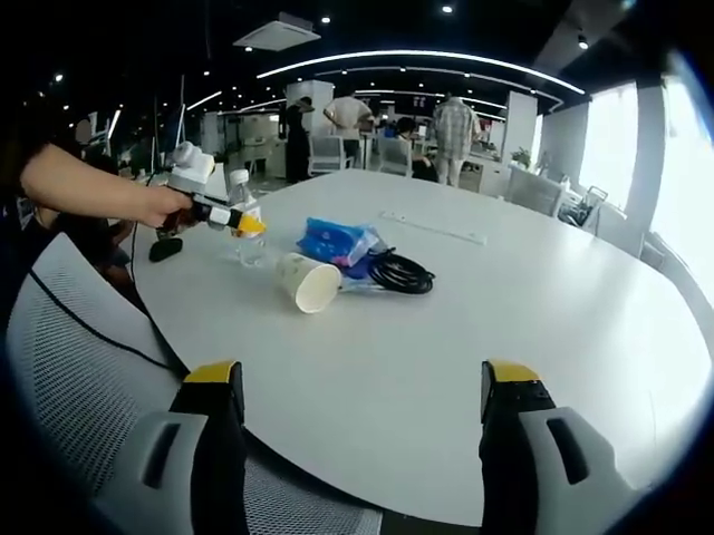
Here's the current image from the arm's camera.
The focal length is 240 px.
### How wide is the tipped paper cup near (307, 281) from the gripper's point of view?
A: 9.3 centimeters B: 30.9 centimeters C: 16.9 centimeters
A

### how far away is the round white table near (537, 312) from the blue packet near (335, 241)
A: 56.5 centimeters B: 19.5 centimeters C: 27.8 centimeters D: 39.7 centimeters
D

